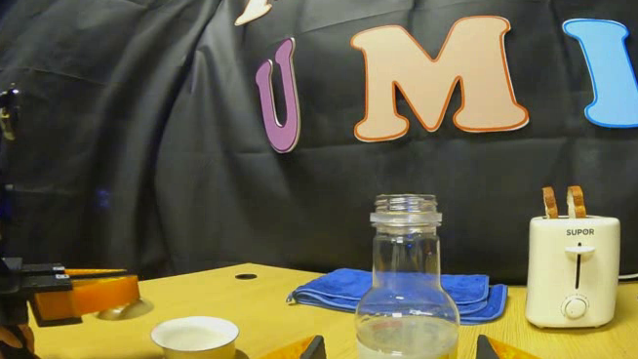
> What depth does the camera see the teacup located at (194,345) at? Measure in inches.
9.4 inches
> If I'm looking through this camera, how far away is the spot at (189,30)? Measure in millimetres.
1115 millimetres
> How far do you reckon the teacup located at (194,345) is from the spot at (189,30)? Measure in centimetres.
133.1 centimetres
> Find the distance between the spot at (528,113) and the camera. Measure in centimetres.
48.9 centimetres
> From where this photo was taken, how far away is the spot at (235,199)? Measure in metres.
0.929 metres
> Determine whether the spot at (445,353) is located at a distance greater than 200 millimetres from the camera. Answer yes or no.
No
